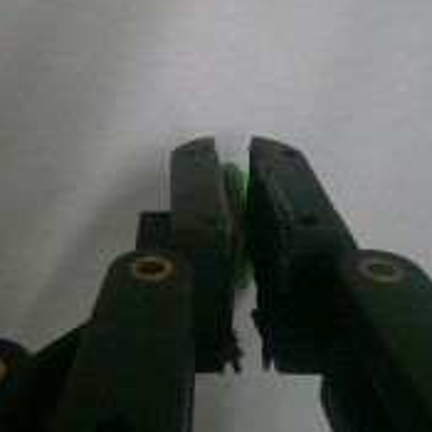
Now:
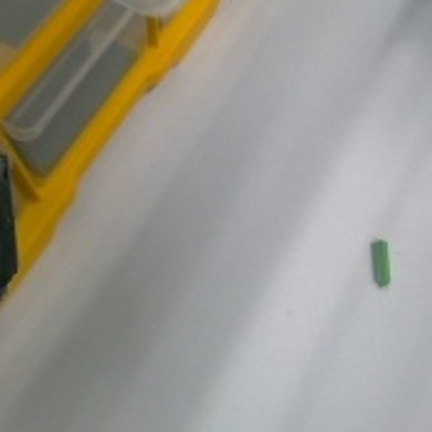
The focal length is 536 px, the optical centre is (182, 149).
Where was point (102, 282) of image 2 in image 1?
out of view
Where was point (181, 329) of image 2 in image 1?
out of view
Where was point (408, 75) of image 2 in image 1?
out of view
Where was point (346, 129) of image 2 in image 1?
out of view
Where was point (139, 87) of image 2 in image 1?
out of view
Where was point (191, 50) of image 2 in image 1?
out of view
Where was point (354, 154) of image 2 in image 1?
out of view
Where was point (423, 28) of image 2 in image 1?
out of view
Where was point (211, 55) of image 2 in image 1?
out of view
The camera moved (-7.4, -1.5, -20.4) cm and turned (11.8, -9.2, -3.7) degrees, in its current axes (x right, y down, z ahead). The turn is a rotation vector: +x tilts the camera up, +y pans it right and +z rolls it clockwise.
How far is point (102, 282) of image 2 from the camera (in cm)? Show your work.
Same point in image 1: out of view, so can't triangulate
Estimated depth ≈ 29.8 cm
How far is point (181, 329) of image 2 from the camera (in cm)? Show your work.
Same point in image 1: out of view, so can't triangulate
Estimated depth ≈ 28.6 cm
